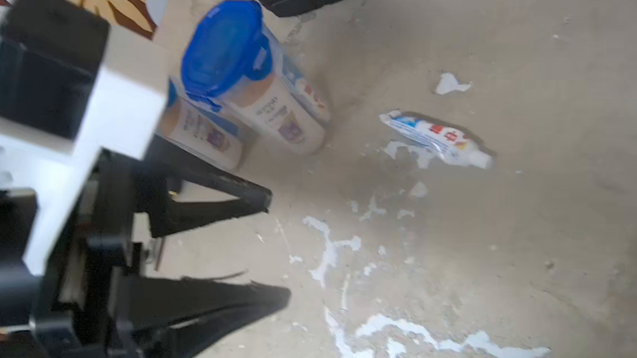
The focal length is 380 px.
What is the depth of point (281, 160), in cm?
44.3
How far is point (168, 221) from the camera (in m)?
0.230
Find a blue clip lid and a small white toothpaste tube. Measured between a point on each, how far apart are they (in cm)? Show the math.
Blue clip lid: pixel (227, 54), depth: about 30.8 cm
Small white toothpaste tube: pixel (450, 144), depth: about 32.6 cm
Offset in the image plane: about 19.8 cm
Depth offset = 32.6 - 30.8 = 1.8 cm
Distance = sqrt(offset in the image plane^2 + depth offset^2) = sqrt(19.8^2 + 1.8^2) = 19.9 cm
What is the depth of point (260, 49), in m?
0.301
